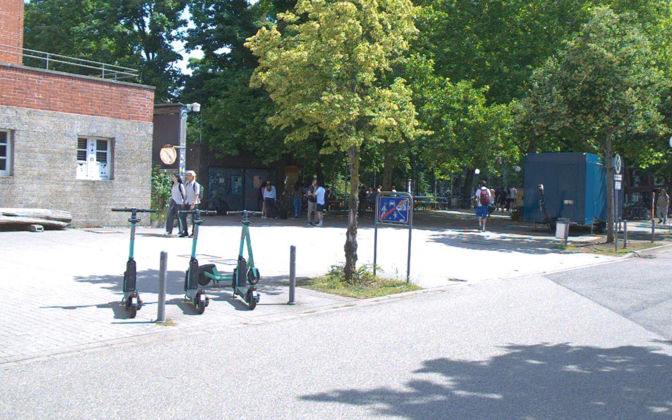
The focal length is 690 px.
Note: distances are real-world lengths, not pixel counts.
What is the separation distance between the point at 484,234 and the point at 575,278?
1057 cm

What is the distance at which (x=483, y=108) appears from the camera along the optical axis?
2701 centimetres

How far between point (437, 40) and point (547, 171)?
7.08 m

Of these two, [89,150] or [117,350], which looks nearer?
[117,350]

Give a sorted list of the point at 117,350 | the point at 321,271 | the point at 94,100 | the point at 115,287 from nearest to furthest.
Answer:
the point at 117,350, the point at 115,287, the point at 321,271, the point at 94,100

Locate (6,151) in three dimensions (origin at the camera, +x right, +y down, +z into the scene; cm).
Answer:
(-875, -148, 1869)

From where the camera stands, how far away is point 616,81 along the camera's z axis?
21585 mm

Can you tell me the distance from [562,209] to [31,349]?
22609 millimetres

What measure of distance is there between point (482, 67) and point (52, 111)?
24.2m

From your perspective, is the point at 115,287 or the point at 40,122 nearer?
the point at 115,287

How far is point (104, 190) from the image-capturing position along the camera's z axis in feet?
67.3

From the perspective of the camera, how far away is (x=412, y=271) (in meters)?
14.5

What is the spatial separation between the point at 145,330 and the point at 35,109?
13.0 m

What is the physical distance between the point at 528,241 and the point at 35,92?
15.6 meters

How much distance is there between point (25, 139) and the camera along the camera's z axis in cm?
1866

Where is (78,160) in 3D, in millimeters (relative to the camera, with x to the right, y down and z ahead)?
(-7369, -1372, 20099)

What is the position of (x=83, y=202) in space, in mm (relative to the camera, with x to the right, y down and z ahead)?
(-7195, -203, 20021)

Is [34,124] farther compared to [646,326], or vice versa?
[34,124]

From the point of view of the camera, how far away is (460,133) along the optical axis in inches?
1061

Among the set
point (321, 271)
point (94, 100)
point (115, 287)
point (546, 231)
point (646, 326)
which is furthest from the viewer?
point (546, 231)

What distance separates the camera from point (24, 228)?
18.7 metres

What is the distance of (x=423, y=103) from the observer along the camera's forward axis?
26785 millimetres

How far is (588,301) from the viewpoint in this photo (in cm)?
1102
